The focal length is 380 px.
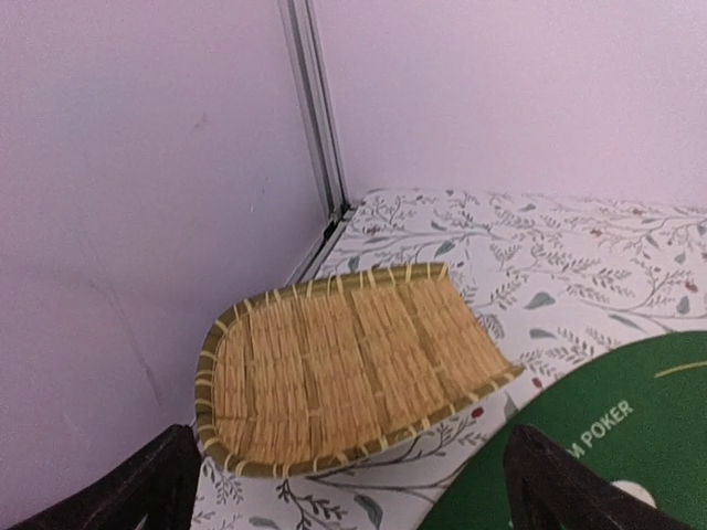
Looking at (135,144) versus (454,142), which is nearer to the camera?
(135,144)

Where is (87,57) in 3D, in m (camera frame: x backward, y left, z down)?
(-0.181, 0.172, -0.132)

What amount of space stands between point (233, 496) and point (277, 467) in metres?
0.05

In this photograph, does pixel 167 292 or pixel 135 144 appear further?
pixel 167 292

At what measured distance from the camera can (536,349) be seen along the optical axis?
0.845ft

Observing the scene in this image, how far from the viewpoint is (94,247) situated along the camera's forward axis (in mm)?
213

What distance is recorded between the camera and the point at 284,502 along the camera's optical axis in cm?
19.5

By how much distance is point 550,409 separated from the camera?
213 millimetres

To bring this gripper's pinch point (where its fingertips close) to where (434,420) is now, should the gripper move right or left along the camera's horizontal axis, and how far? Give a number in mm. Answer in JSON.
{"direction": "right", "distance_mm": 47}

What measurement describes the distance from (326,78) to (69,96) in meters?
0.33

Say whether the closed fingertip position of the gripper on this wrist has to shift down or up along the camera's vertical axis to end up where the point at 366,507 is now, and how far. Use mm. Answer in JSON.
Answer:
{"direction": "down", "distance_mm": 93}

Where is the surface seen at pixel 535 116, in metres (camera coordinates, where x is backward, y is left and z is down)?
(-0.391, -0.221, -0.171)

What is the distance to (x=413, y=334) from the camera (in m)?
0.27

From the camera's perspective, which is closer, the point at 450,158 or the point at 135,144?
the point at 135,144

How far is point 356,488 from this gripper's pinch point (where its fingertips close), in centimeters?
13.6

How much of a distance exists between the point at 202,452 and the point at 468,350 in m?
0.20

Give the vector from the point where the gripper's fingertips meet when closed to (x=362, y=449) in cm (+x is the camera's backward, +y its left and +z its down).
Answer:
(-9.2, -0.6, 5.1)

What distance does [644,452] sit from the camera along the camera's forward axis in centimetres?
16.6

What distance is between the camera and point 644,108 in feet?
1.08

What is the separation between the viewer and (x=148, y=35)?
22.2 centimetres

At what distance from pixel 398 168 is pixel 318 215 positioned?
0.422 feet

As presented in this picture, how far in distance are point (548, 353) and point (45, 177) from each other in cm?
36.2

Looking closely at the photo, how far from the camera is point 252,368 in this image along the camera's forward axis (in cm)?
27.3

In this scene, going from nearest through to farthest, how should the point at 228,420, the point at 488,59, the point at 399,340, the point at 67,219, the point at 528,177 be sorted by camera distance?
the point at 67,219, the point at 228,420, the point at 399,340, the point at 488,59, the point at 528,177

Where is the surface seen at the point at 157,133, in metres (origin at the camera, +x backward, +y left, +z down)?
(-0.254, 0.149, -0.098)

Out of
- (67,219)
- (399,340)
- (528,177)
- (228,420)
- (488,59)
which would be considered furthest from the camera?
(528,177)

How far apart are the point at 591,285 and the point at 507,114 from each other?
22.6cm
